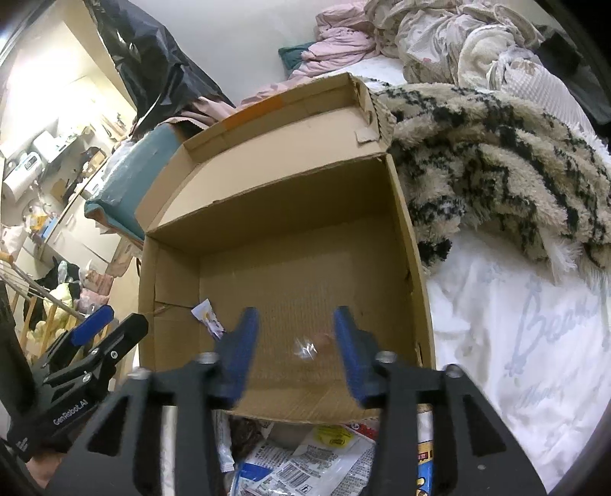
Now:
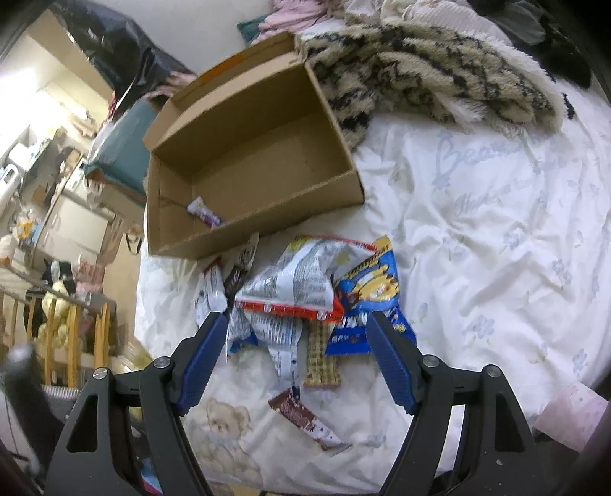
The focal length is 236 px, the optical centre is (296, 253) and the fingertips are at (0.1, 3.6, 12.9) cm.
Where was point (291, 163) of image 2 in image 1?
[335, 292]
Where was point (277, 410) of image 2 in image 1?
out of view
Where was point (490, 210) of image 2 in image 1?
[549, 406]
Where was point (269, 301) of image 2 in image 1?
out of view
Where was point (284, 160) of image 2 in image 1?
[326, 285]
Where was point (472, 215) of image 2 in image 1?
[530, 411]
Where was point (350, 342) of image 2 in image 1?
out of view
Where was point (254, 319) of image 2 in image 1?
out of view
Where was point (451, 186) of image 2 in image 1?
[524, 373]
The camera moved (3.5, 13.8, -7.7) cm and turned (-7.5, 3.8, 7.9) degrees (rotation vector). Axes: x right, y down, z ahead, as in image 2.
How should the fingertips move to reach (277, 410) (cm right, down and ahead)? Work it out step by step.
In image 1: out of view, so can't triangulate
Estimated depth ~ 18.0 cm
Right of the camera ~ -1.7 cm
Down from the camera ~ 14.3 cm
From the fingertips = (right, down, depth) - fingertips = (-1.7, 14.3, 18.0) - (0.1, 3.6, 12.9) = (-1.8, 10.7, 5.1) cm
Would closing now pinch that exact spot? no
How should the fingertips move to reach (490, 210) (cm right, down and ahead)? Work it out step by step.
In image 1: (549, 406)
Lens distortion: too large to triangulate
Estimated depth ~ 18.1 cm
Right of the camera ~ 20.5 cm
Down from the camera ~ -4.6 cm
From the fingertips = (right, down, depth) - fingertips = (20.5, -4.6, 18.1) - (0.1, 3.6, 12.9) = (20.4, -8.2, 5.2) cm
Would closing now pinch that exact spot? no
